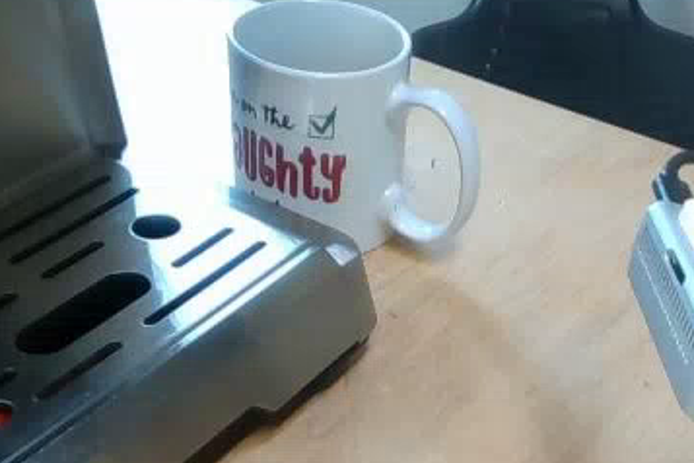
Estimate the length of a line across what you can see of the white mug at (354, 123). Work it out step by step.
True size ≈ 10.5 cm
Edges: (234, 129), (467, 118)
Size in pixels = √((467 - 234)² + (129 - 118)²) = 233 px
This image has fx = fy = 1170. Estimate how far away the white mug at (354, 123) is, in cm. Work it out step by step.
Distance = focal length · true size / size in pixels = 1170 · 10.5 / 233 = 52.7 cm
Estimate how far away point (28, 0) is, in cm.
44.4
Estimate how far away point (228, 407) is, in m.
0.42
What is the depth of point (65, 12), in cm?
46.2
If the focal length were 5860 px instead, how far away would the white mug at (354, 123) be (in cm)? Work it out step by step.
Distance = focal length · true size / size in pixels = 5860 · 10.5 / 233 = 264.1 cm
